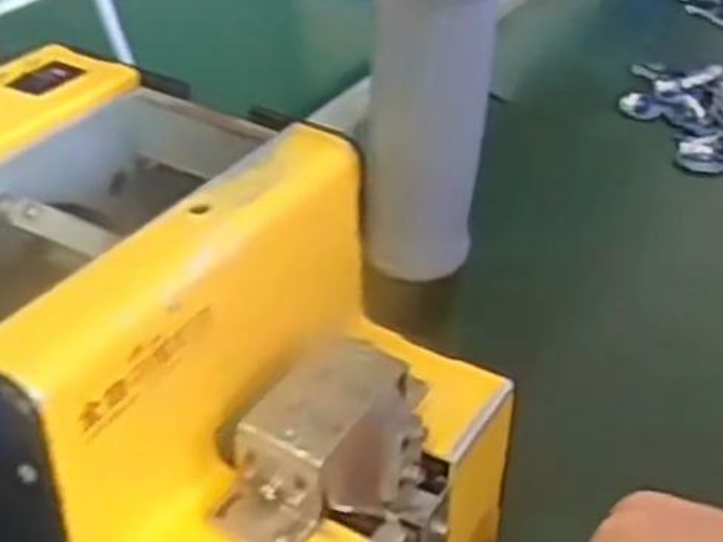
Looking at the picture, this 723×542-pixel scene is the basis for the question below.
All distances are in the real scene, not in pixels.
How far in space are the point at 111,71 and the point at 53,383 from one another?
142 millimetres

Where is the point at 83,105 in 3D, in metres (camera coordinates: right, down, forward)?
(-0.083, -0.051, 0.322)

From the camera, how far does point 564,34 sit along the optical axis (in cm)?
68.7

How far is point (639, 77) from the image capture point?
2.132 ft

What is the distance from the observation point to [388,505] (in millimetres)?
283

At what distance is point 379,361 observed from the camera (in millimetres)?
288

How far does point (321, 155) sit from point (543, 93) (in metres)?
0.36

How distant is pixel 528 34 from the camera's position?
0.68 metres

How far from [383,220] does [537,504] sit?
124 millimetres

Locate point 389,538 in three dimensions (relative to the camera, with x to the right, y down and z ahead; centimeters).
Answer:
(0.9, 6.8, 27.1)

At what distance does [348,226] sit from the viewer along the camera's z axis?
31.4 centimetres

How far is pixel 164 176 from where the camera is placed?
34.3 cm

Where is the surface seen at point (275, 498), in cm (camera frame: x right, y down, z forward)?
(-2.0, 5.7, 26.9)

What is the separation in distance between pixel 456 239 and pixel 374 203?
0.093 feet

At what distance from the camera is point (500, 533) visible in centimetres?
35.8

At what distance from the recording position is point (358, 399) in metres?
0.27
